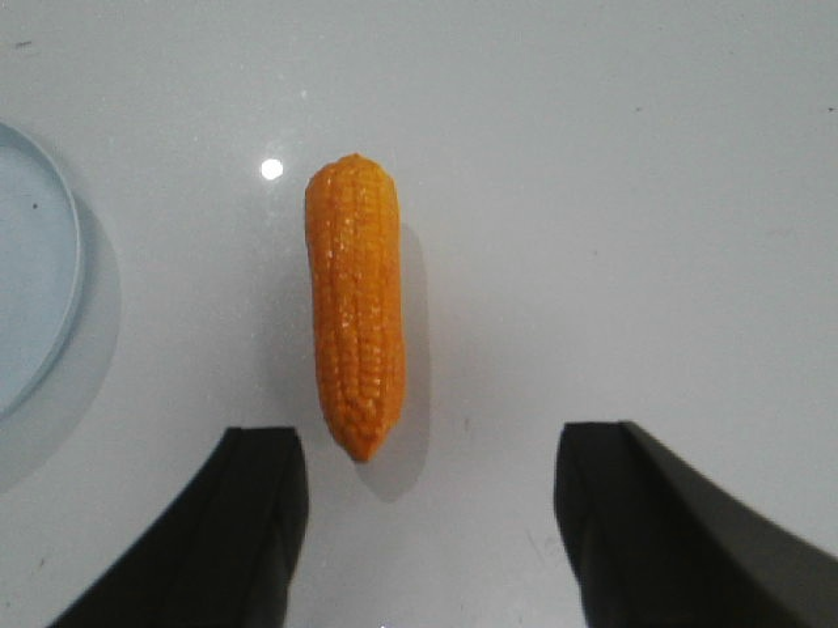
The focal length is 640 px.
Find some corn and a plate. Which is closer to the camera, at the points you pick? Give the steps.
Corn: pixel (350, 196), depth ≈ 28.8 cm
Plate: pixel (42, 255), depth ≈ 33.3 cm
Compare the depths: 28.8 < 33.3
Closer to the camera: corn
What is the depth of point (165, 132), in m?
0.353
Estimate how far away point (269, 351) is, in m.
0.314
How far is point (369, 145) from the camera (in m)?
0.346
